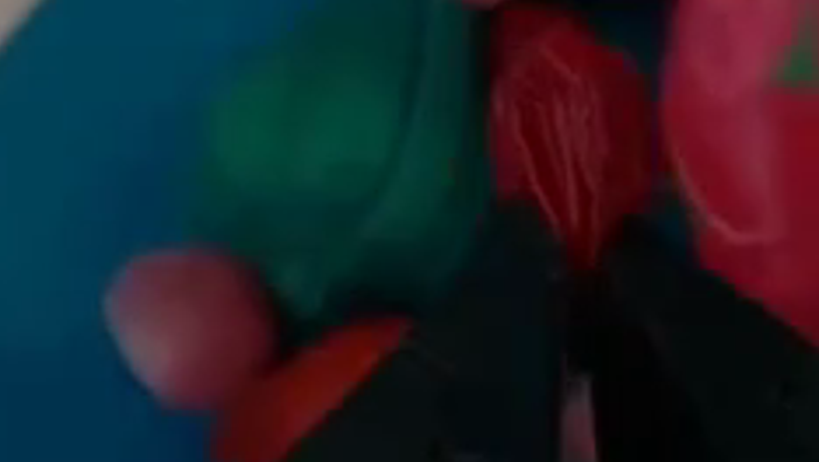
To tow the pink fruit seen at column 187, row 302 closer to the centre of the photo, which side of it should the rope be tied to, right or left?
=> right
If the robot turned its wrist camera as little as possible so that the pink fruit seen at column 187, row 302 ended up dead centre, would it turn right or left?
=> left
